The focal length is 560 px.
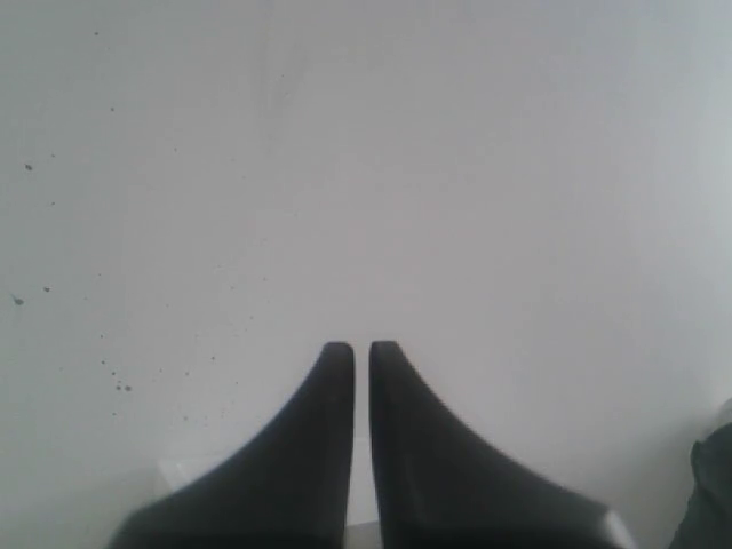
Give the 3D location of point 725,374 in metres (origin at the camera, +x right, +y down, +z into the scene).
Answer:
(0.643, 0.223, 1.010)

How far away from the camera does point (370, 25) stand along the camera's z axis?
0.671 meters

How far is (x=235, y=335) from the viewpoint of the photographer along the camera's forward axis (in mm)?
642

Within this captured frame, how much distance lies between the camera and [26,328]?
551mm

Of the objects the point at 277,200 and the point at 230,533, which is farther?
the point at 277,200

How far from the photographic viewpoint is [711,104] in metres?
0.925

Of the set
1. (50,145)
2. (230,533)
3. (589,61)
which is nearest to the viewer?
(230,533)

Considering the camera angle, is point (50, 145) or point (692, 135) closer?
point (50, 145)

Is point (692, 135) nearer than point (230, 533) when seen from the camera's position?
No

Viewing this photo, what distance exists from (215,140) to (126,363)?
0.831ft

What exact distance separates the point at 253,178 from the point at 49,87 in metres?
0.210

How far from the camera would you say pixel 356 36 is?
2.182 ft

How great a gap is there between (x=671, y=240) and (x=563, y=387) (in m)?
0.301

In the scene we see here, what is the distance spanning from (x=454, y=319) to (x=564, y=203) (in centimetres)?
24.0

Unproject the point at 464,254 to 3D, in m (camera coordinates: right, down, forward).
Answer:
(0.136, 0.007, 0.755)

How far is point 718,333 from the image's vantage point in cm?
99.0

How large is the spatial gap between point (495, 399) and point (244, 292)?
39.5 cm

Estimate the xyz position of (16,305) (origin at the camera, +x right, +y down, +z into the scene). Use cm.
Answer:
(-33.3, 5.4, 54.5)

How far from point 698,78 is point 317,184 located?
0.667 metres

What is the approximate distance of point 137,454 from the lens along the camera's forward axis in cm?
60.0

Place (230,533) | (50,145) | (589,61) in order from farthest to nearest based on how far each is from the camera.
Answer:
(589,61)
(50,145)
(230,533)

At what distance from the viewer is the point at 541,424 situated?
838mm

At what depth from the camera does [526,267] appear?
2.624ft
